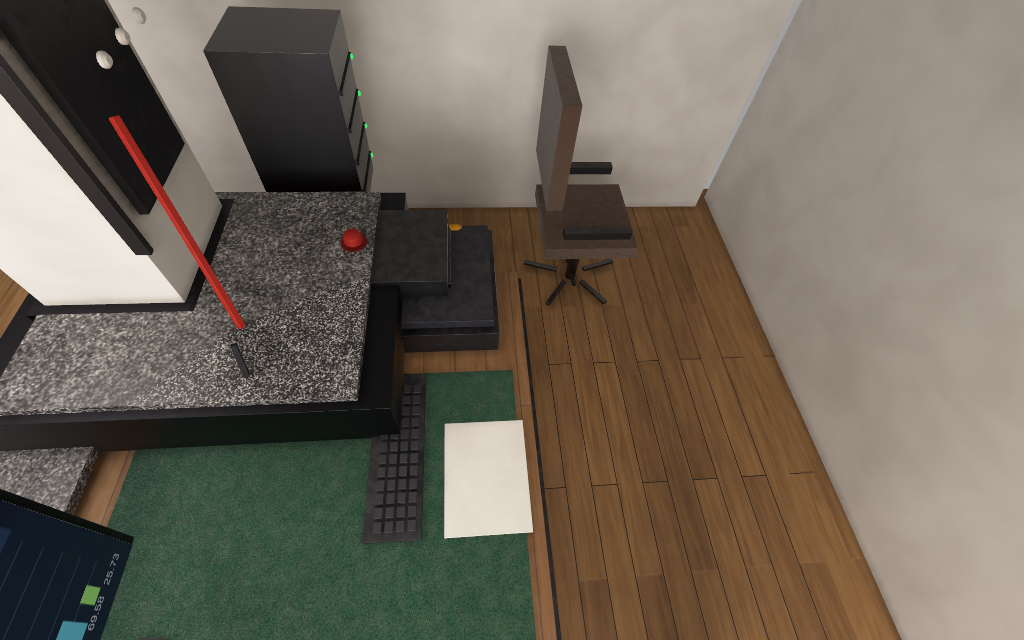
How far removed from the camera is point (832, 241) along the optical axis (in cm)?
242.3

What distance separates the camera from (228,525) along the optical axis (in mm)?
1497

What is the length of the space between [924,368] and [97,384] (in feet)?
9.678

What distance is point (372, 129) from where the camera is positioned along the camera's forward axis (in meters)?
2.913

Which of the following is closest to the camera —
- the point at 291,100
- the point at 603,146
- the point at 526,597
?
the point at 526,597

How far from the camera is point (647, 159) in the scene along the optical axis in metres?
3.248

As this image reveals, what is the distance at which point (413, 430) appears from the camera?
1684 millimetres

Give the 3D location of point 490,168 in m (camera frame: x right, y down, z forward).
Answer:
(-0.142, -1.004, 3.211)

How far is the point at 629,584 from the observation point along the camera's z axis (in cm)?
215.0

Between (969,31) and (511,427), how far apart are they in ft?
7.153

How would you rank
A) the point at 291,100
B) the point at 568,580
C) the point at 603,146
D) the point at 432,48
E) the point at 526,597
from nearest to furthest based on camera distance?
the point at 526,597, the point at 291,100, the point at 568,580, the point at 432,48, the point at 603,146

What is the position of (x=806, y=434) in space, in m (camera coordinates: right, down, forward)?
(1.592, 0.619, 2.620)

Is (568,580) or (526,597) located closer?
(526,597)

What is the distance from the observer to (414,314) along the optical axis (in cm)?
179.5

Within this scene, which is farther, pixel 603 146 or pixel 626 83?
pixel 603 146

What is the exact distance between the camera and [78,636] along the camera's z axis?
105.7cm

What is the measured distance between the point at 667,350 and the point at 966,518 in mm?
1433

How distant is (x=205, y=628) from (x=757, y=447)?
97.39 inches

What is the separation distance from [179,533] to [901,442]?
2.741 metres

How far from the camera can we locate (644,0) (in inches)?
96.23

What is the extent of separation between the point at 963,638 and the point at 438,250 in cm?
246.9

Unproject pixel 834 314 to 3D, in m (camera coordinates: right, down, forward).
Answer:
(1.612, -0.027, 2.423)

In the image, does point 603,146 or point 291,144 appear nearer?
point 291,144
